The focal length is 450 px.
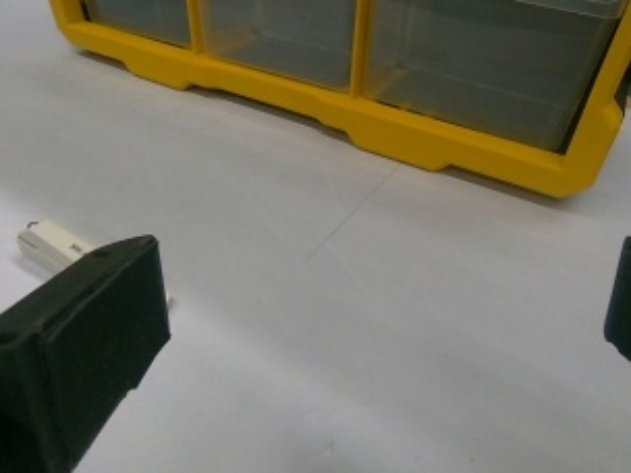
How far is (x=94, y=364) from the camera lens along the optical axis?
0.07 metres

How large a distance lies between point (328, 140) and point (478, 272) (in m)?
0.13

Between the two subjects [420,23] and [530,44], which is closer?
[530,44]

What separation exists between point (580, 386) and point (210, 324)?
5.16 inches

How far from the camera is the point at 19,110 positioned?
11.57 inches

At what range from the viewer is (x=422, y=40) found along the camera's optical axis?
22.6 cm

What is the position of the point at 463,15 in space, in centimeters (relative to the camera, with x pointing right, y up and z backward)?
(7.1, 10.5, -20.8)

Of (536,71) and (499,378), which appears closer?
(499,378)

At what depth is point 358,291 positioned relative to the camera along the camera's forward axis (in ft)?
0.59

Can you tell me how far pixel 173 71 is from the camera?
1.045ft

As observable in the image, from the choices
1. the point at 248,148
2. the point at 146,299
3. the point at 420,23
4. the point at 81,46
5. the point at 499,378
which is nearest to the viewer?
the point at 146,299

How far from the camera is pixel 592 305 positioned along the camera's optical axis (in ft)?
0.57

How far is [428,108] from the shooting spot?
0.24 metres

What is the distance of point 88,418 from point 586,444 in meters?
0.14

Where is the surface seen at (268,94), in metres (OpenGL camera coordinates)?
(-0.029, 0.090, -0.289)

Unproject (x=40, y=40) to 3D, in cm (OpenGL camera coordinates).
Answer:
(-23.1, 16.6, -39.7)

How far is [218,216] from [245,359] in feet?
0.27

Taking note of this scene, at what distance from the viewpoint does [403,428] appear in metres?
0.14

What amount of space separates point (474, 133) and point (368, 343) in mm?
135

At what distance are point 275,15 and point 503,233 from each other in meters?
0.18

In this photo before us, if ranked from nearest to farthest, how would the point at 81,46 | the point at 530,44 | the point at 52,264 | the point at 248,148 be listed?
the point at 52,264 < the point at 530,44 < the point at 248,148 < the point at 81,46

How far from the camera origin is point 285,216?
0.713ft

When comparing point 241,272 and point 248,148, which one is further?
point 248,148
